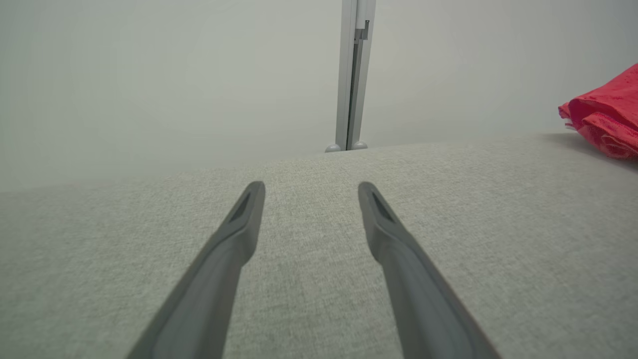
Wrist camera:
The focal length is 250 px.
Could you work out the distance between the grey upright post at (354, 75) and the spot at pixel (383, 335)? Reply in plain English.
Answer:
The straight-line distance between the grey upright post at (354, 75) and the spot at pixel (383, 335) is 53.6 centimeters.
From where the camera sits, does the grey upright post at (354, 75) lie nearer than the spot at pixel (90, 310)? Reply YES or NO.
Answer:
NO
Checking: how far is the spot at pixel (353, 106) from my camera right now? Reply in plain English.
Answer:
The distance between the lens and the spot at pixel (353, 106) is 58.3 centimeters.
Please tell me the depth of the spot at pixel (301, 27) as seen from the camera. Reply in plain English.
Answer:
The depth of the spot at pixel (301, 27) is 46.7 centimeters.
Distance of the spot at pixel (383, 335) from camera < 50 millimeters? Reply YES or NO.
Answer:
NO
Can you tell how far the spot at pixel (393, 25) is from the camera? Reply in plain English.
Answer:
Relative to the camera, the spot at pixel (393, 25) sits at a depth of 50.2 centimeters.
